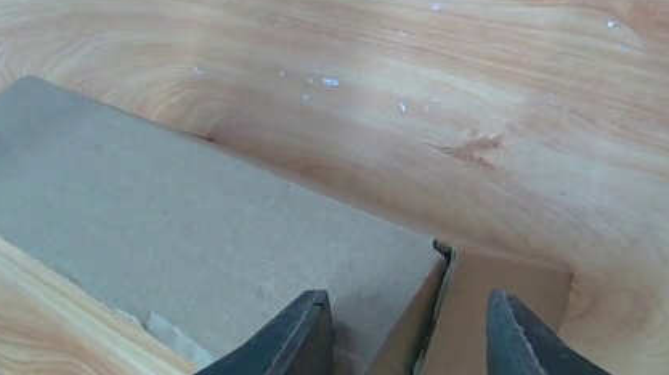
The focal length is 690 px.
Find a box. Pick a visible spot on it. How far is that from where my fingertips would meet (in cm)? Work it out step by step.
Where the fingertips would meet: pixel (381, 313), depth ~ 14.9 cm
Box: pixel (182, 233), depth ~ 17.4 cm
Ahead = object depth - fingertip depth = 17.4 - 14.9 = 2.5 cm
Right of the fingertips ~ -5.1 cm
Down from the fingertips ~ -1.7 cm
Distance = sqrt(ahead**2 + right**2 + down**2) = sqrt(2.5**2 + (-5.1)**2 + (-1.7)**2) = 5.9 cm
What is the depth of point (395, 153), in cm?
26.8
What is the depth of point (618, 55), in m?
0.228
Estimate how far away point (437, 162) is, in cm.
25.9
